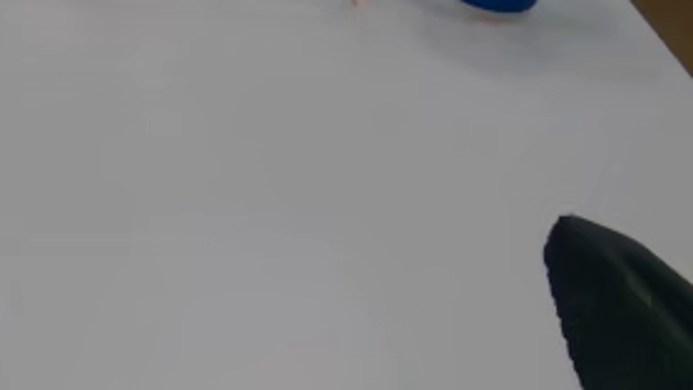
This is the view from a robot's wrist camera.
Input: I need the actual distance from the spot at [289, 311] to the spot at [557, 100], not the on-screen one. I need it in centimetres.
Output: 23.9 centimeters
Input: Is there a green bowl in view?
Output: No, there isn't.
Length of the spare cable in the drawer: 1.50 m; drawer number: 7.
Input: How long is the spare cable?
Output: 1.50 m
Input: What is the distance between the spot at [406, 137] and the table seen at [207, 316], measured point to point, in centimetres?
Output: 16.6 centimeters
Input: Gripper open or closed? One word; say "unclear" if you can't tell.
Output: Unclear
Input: the depth at the spot at [353, 43], in centimetres?
Output: 49.3 centimeters
Input: depth from camera for the table seen at [207, 316]
I need it in centimetres.
Output: 29.9 centimeters
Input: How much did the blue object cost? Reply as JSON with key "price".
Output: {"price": "can't tell from the photo"}
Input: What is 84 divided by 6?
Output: 84 divided by 6 is 14.
